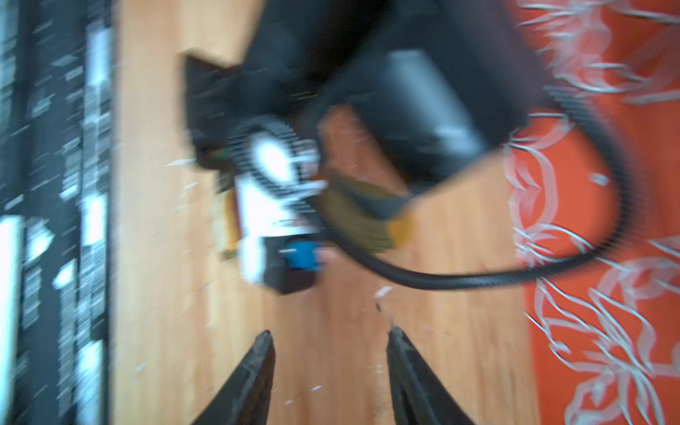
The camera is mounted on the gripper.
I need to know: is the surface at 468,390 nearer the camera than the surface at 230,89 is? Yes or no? no
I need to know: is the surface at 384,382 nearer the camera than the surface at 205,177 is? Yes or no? no
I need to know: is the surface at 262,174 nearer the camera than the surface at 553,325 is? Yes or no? yes
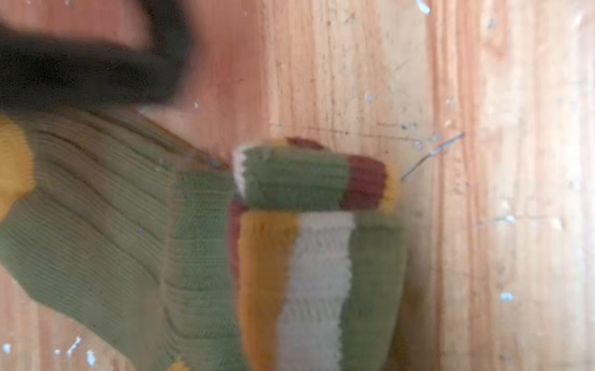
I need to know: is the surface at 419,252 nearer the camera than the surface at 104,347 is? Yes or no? yes
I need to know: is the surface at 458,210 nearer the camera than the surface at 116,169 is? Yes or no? yes
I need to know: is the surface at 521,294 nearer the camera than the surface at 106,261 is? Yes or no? yes
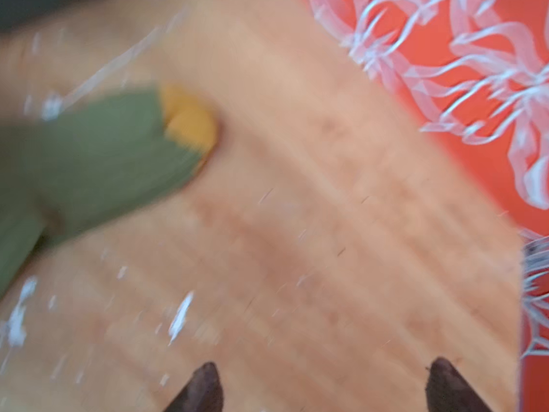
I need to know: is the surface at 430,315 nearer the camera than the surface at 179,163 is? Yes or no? no
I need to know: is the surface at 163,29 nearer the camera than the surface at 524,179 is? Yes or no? yes
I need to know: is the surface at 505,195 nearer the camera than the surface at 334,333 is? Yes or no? no
